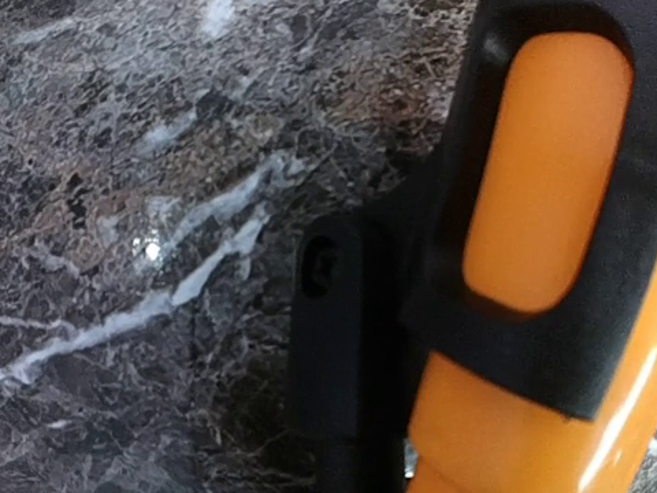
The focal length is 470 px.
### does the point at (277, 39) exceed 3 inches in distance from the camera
yes

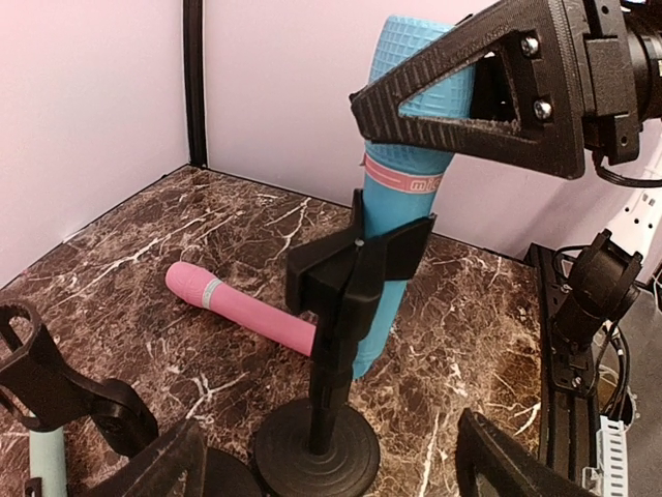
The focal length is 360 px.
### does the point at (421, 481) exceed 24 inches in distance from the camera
no

